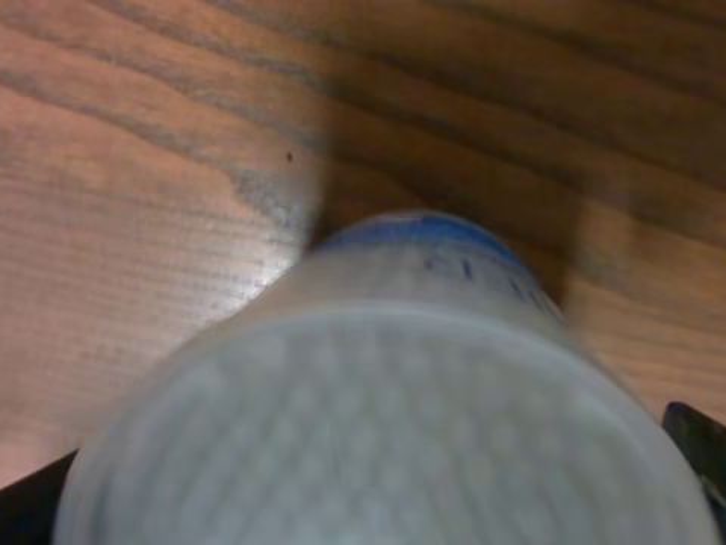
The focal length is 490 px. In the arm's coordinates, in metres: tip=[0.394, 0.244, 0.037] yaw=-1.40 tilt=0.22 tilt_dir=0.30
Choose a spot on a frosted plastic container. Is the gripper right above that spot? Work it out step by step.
Frosted plastic container: pixel (390, 411)
Going straight down, the gripper lands at: (423, 360)
Offset right in the picture ≈ -0.001 m
Offset up in the picture ≈ 0.027 m (as if seen from straight overhead; perspective puts the point's pixel below the landing spot)
Picture right, in the arm's axes = (cos(yaw), sin(yaw)) = (cos(-1.40), sin(-1.40)) = (0.170, -0.985)
Picture up, in the arm's axes = (-sin(yaw), cos(yaw)) = (0.985, 0.170)
Move = offset right · picture right + offset up · picture up = -0.001 · (0.170, -0.985) + 0.027 · (0.985, 0.170) = (0.026, 0.006) m
New position = tip + move = (0.394, 0.244) + (0.026, 0.006) = (0.420, 0.250) m
Length of the move = √(0.026² + 0.006²) = 0.027 m
Lined up (within 0.02 m)? 0.027 ≥ 0.02, so no
